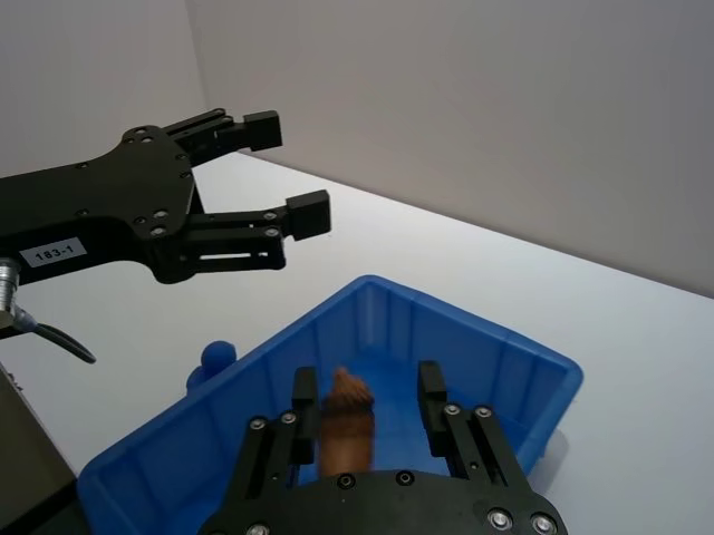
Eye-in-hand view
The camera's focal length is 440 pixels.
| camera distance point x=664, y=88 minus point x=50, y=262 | 0.223 m. |
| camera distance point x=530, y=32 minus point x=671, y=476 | 0.161 m. |
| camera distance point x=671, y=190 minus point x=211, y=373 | 0.092 m. |
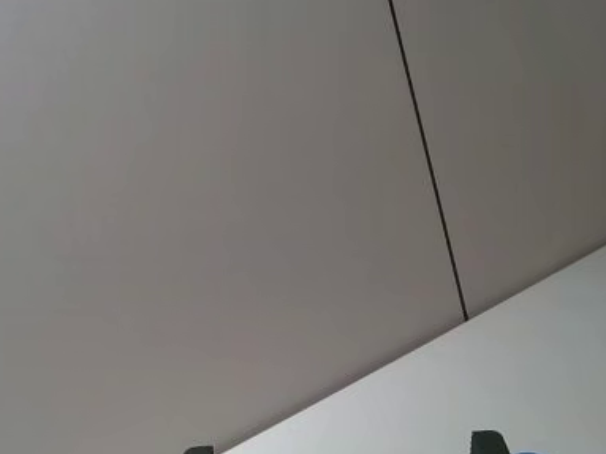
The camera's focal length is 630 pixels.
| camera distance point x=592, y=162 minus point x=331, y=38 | 0.156 m. |
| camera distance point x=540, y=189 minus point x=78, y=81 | 0.212 m. |
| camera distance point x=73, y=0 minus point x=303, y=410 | -0.109 m. |
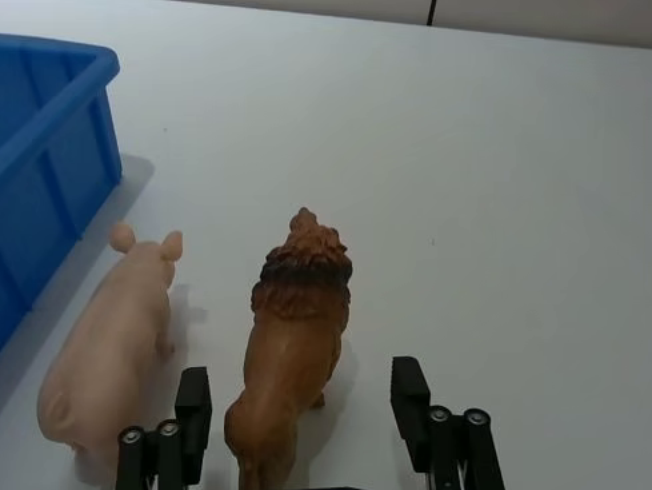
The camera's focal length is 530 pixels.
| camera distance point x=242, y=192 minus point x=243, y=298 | 0.055 m. |
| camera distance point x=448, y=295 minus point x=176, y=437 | 0.118 m. |
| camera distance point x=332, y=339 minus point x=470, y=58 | -0.268 m. |
